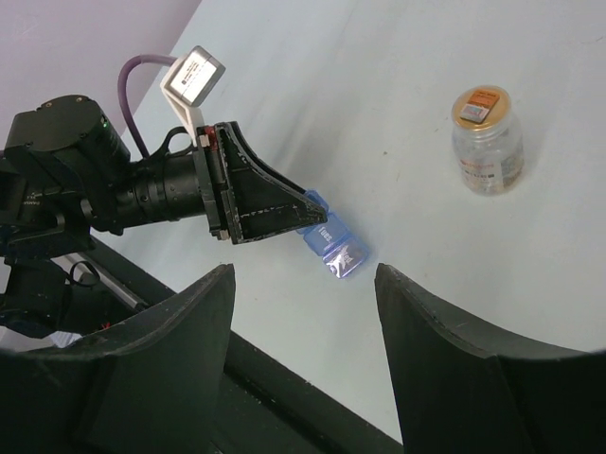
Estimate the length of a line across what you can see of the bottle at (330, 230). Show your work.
Physical span ≈ 4.2 cm
Edge pixels: (311, 249), (341, 221)
Apparent span = √((341 - 311)² + (249 - 221)²) = 41 px
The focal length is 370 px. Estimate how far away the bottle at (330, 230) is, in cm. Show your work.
Distance = focal length · physical span / apparent span = 370 · 4.2 / 41 = 37.9 cm
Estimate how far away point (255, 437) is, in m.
0.350
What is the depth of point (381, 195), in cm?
38.2
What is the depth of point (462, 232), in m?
0.326
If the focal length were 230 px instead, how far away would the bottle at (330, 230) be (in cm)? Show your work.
Distance = focal length · physical span / apparent span = 230 · 4.2 / 41 = 23.6 cm
